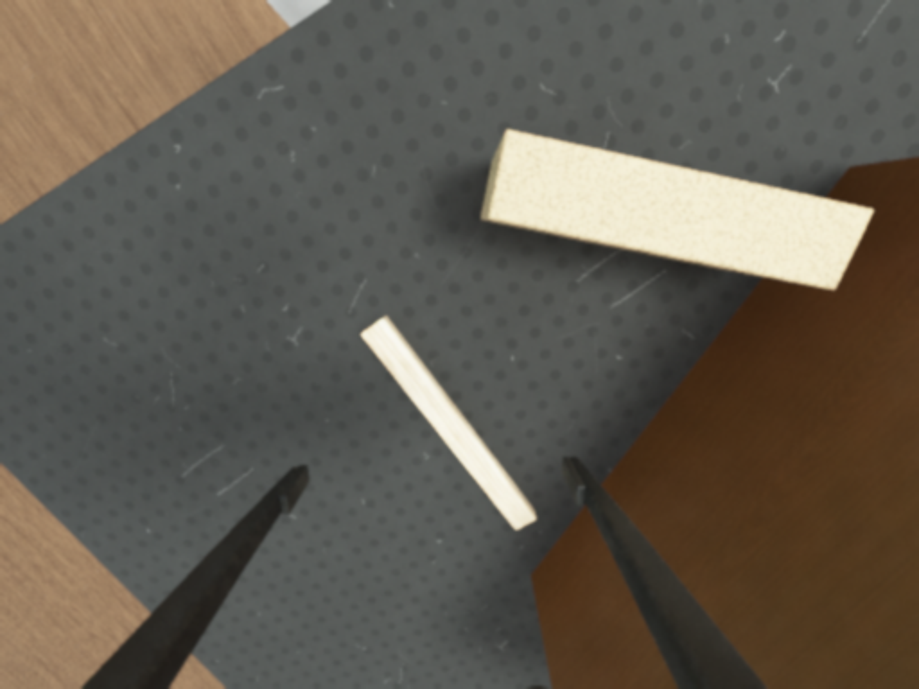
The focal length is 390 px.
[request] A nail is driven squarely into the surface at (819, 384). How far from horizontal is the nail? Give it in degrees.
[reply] 0
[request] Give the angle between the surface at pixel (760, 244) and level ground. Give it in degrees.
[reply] 0
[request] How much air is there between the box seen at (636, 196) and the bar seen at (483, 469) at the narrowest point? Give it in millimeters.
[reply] 80
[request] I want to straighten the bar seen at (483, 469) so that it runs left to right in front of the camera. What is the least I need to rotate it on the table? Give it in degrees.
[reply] 55
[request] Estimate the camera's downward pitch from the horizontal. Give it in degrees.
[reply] 72
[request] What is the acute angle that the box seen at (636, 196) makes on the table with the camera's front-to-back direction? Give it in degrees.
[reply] 81
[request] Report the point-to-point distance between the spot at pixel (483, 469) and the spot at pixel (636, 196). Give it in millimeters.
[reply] 186
